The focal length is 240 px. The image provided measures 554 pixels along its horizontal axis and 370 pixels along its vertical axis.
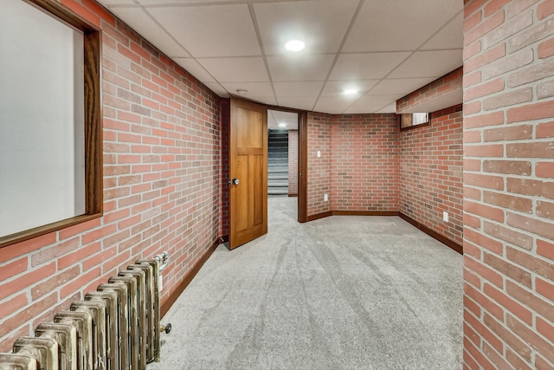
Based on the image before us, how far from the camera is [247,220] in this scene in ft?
12.2

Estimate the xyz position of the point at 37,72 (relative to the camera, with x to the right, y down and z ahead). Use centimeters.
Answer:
(-109, -51, 110)

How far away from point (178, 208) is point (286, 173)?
22.0 ft

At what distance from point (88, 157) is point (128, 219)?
19.5 inches

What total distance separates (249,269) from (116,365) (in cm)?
170

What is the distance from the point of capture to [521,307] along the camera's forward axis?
0.93 meters

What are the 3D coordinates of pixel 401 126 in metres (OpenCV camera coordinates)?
(2.65, -1.24, 5.18)

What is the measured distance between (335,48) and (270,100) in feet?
6.19

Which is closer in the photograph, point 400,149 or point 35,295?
point 35,295

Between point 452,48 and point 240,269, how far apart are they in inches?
117

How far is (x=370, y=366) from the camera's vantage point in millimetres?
1505

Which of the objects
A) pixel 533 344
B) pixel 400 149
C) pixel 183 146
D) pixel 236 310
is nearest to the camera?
pixel 533 344

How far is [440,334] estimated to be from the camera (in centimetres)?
176

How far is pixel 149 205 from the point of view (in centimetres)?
188

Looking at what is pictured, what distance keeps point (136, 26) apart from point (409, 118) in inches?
192

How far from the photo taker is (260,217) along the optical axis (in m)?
4.04

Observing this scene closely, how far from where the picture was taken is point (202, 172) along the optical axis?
3.03 meters

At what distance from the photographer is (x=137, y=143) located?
173cm

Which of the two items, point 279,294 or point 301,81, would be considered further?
point 301,81

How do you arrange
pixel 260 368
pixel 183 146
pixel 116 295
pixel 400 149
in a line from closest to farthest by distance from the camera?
pixel 116 295, pixel 260 368, pixel 183 146, pixel 400 149

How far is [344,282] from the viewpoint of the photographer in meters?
2.51

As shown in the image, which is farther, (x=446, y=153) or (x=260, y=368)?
(x=446, y=153)

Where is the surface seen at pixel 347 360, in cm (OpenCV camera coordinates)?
(45, 112, 155)
